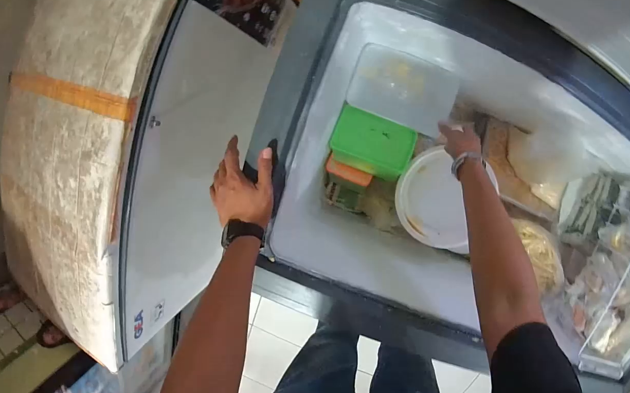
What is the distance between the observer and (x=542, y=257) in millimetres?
691

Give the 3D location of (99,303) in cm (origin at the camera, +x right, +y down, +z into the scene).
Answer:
(-49.5, 22.1, 56.5)

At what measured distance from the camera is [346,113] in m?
0.736

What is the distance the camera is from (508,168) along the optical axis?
835 mm

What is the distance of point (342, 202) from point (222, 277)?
0.605 metres

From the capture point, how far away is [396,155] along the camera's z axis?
0.773 m

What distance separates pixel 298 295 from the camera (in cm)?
53.7

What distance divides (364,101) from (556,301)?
0.722 m

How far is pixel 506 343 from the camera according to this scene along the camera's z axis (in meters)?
0.286

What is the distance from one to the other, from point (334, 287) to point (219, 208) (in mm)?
237

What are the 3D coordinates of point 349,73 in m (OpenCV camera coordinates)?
(0.075, -0.282, 0.684)

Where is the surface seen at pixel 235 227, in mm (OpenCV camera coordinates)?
(-123, 46, 478)

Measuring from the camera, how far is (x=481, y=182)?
1.557 ft

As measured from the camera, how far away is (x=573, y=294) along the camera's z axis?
568mm

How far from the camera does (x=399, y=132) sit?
0.721 meters
